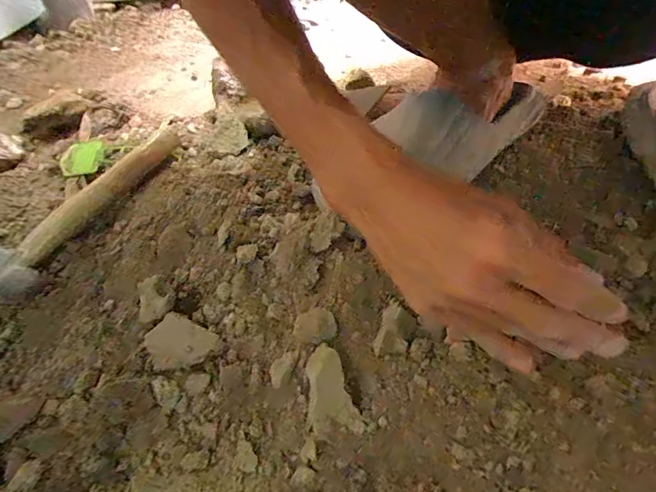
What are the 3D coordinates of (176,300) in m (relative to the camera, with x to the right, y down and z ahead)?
(-0.127, 0.045, 0.362)

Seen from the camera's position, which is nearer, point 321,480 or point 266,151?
point 321,480

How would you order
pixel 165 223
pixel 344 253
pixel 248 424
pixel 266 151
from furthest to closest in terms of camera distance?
pixel 266 151 → pixel 165 223 → pixel 344 253 → pixel 248 424

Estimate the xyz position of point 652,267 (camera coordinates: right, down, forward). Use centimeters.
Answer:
(25.9, 1.7, 35.0)

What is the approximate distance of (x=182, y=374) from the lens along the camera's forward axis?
34.6 cm

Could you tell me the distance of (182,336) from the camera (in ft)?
1.15

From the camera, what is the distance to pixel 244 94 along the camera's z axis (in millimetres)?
537

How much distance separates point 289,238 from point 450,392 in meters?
0.17

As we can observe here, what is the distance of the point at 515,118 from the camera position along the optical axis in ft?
1.50

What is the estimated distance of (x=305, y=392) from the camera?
324mm

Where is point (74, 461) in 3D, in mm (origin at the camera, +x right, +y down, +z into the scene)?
(-192, 163, 331)

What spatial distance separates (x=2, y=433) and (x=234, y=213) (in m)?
0.25

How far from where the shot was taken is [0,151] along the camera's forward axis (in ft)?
1.68

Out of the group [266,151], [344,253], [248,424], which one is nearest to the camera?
[248,424]

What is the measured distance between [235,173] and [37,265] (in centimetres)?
20.1

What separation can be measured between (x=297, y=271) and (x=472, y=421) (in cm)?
16.8

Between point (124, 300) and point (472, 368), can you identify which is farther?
point (124, 300)

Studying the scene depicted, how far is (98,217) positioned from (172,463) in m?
0.24

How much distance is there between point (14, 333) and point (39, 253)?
0.07 m

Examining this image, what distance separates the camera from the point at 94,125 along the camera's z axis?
546 millimetres

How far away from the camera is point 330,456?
30.3cm

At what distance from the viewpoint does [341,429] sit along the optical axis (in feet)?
1.01

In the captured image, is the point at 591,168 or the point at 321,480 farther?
the point at 591,168
